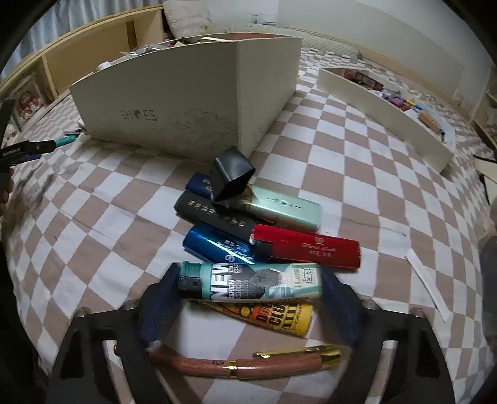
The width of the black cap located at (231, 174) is 3.2 centimetres.
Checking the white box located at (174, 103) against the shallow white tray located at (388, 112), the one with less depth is the white box.
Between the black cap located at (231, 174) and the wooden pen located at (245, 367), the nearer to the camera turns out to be the wooden pen.
